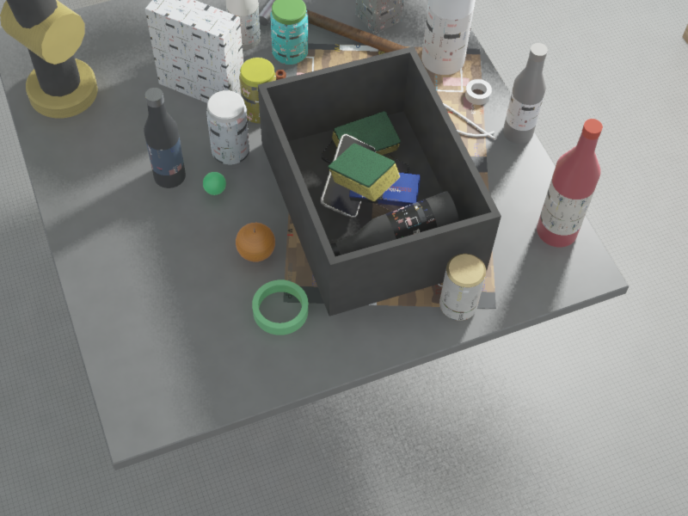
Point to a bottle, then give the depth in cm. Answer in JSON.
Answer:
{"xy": [162, 142], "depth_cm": 187.3}

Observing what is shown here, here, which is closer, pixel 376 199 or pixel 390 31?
pixel 376 199

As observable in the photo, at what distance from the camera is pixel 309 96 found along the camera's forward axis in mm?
1960

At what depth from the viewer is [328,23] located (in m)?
2.189

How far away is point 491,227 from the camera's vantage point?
1785 mm

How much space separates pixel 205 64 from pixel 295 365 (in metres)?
0.609

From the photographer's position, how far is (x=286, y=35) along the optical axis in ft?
6.825

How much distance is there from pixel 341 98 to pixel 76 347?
1029 mm

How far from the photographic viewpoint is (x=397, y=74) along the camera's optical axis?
78.51 inches

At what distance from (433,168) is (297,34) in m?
0.380

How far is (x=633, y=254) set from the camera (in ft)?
9.127

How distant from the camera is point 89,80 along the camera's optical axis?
6.820 ft

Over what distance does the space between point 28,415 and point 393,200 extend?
3.753ft

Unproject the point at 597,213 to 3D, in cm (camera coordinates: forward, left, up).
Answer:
(284.8, -67.8, 11.9)

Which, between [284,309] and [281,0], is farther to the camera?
[281,0]

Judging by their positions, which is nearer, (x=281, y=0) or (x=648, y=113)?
(x=281, y=0)

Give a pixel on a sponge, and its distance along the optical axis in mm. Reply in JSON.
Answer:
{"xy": [371, 132], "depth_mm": 2004}

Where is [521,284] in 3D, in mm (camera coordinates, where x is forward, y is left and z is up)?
(1894, -316, -47)

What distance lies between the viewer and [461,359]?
8.556ft
